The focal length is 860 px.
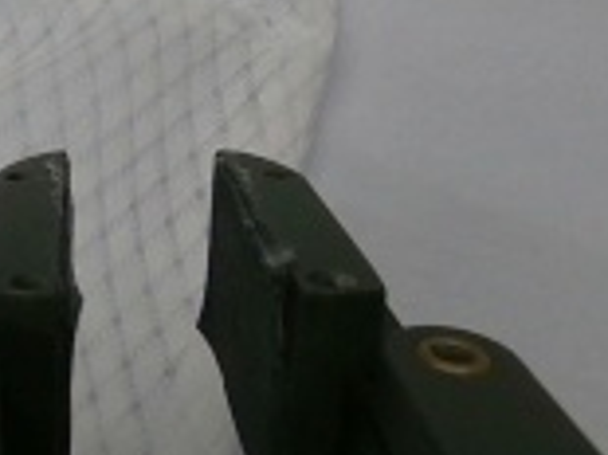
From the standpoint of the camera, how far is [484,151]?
15.9cm

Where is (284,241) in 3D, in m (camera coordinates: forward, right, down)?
(0.082, -0.002, 0.001)

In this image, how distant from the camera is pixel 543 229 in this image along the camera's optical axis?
0.153 m

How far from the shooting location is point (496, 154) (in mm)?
159

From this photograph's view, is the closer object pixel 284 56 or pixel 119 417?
pixel 119 417

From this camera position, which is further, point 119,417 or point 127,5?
point 127,5

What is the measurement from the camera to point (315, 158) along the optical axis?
15.8cm

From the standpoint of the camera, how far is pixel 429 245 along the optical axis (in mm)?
151

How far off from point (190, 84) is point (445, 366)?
0.103 m

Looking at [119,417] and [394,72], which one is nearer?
[119,417]

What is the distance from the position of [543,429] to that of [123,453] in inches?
3.06

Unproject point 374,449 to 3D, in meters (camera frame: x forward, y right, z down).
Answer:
(0.077, 0.005, 0.019)

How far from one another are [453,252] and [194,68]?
0.058 meters

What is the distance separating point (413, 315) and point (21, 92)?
0.272 feet

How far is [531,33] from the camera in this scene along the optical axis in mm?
169

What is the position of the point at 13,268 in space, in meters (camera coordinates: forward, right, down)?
(0.074, -0.026, 0.004)

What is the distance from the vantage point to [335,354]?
7.7 cm

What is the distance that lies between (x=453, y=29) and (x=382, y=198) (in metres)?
0.038

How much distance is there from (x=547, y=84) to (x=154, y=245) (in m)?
0.075

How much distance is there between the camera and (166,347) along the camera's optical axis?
0.449 ft

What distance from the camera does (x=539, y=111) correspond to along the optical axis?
0.533 ft
